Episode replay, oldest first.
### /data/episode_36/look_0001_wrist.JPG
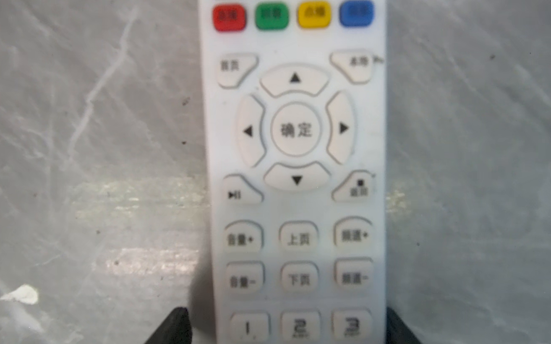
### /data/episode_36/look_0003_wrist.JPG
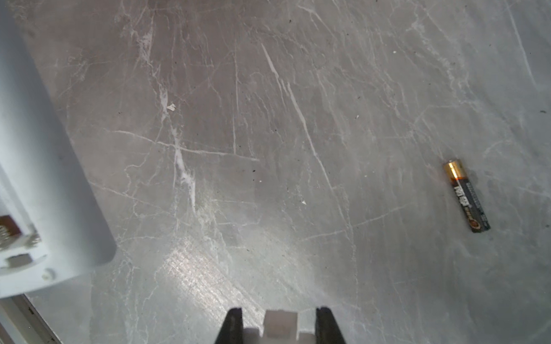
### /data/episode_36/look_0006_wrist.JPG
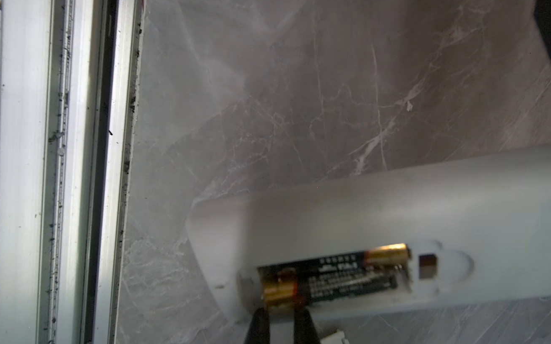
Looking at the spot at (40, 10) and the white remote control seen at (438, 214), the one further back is the spot at (40, 10).
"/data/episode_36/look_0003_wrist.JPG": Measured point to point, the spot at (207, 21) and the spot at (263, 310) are 0.224 m apart.
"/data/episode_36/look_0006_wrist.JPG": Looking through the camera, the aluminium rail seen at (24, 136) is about 0.159 m away.
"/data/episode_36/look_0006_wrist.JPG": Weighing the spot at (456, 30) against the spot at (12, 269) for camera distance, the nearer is the spot at (12, 269).
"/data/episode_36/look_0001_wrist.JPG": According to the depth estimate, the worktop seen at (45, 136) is 0.096 m from the camera.
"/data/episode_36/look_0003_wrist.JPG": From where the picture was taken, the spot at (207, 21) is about 0.246 m away.
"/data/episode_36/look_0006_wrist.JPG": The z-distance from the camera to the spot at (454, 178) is 0.075 m.
